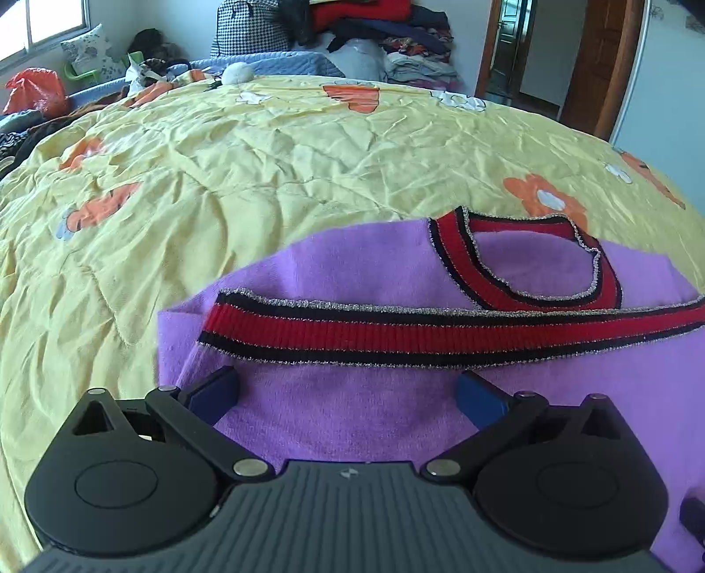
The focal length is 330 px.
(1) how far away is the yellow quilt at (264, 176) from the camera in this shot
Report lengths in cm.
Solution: 26.2
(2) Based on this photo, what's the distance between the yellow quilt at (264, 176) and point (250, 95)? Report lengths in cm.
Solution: 26.9
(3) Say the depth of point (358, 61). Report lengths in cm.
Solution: 140.8
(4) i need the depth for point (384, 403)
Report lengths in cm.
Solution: 13.1
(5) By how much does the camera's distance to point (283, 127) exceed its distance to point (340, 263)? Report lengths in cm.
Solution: 15.6
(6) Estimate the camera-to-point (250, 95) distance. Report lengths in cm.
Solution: 42.0
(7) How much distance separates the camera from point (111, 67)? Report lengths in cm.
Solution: 135.1
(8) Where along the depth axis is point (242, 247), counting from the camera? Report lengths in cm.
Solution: 20.4
